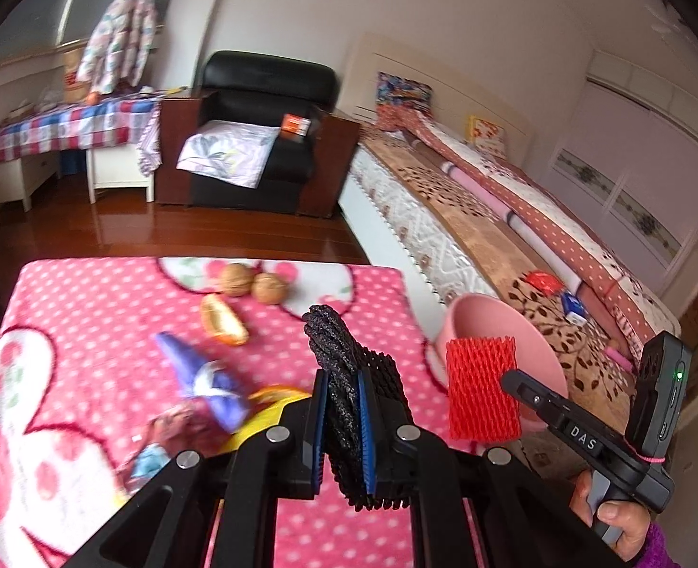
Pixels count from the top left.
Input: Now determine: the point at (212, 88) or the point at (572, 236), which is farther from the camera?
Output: The more distant is the point at (212, 88).
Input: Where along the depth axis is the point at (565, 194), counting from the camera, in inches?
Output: The point at (565, 194) sits about 90.7 inches away.
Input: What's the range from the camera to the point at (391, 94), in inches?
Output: 60.8 inches.
